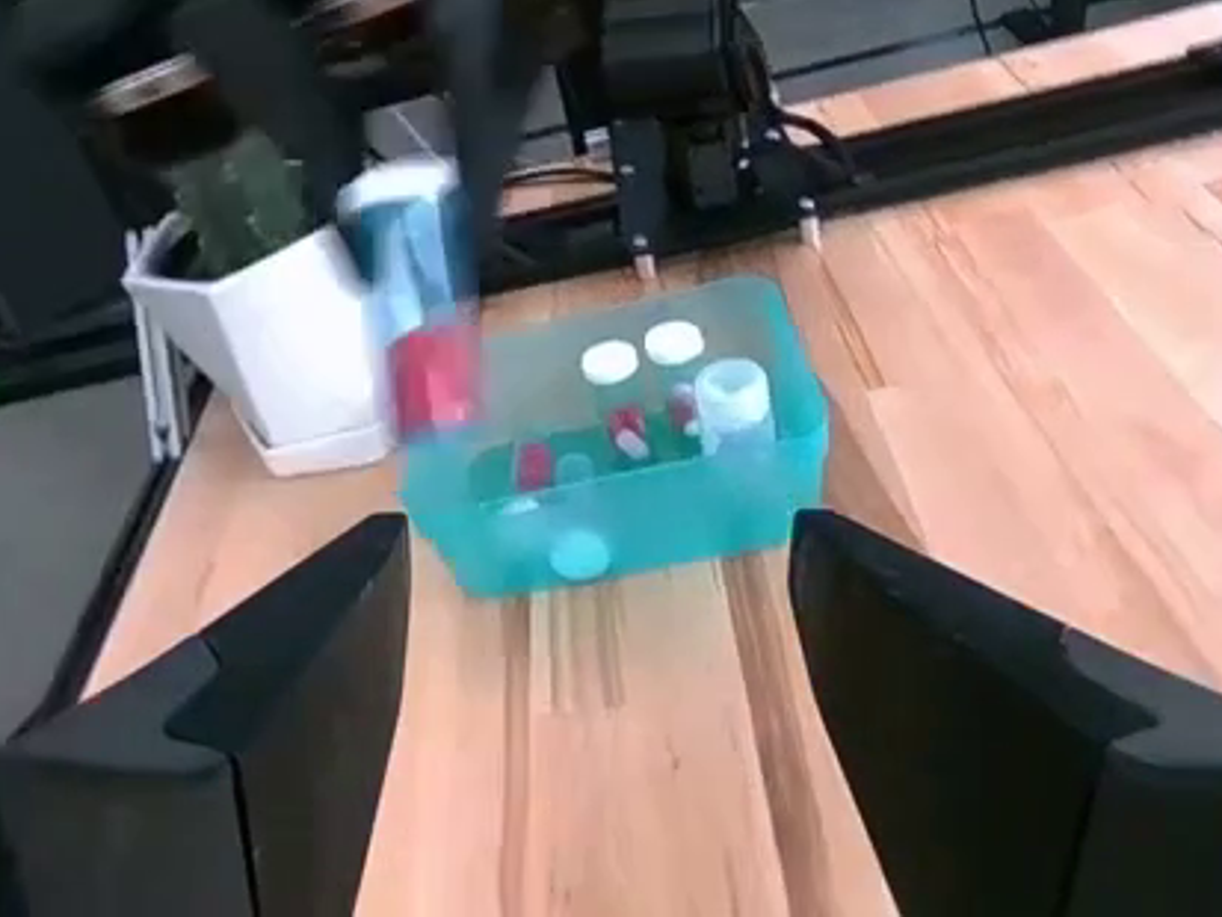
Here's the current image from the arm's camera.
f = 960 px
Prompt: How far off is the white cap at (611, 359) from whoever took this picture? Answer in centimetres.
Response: ~46.2 cm

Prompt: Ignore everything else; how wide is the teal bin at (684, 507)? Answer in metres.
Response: ~0.181 m

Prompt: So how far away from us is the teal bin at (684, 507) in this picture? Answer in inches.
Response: ~15.9 in

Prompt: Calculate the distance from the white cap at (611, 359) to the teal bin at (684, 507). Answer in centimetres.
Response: ~9.0 cm

